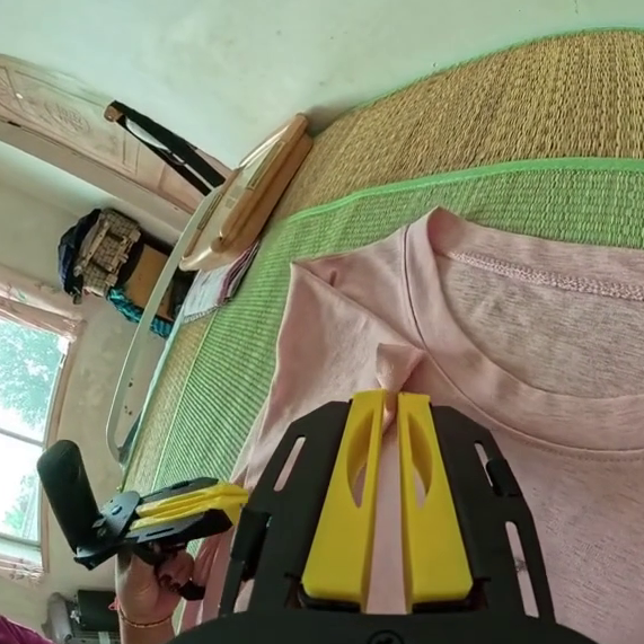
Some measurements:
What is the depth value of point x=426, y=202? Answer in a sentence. The distance between the lens and point x=426, y=202 is 11.6 in.
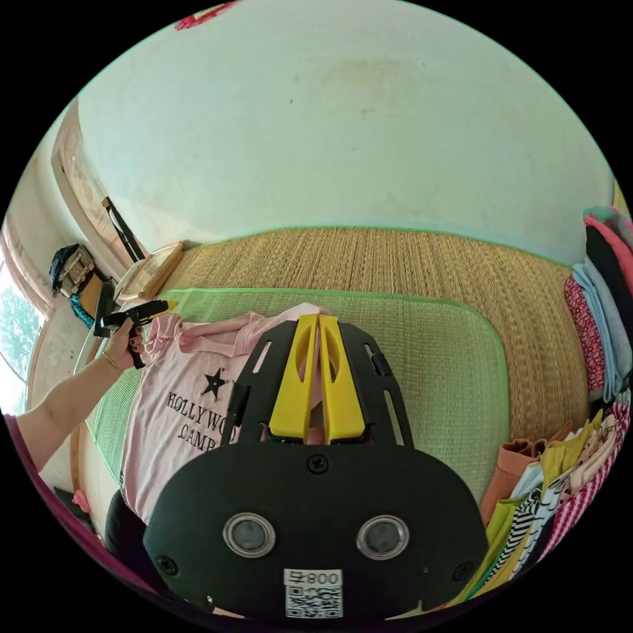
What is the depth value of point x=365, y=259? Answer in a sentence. The distance between the lens and point x=365, y=259 is 19.5 in.
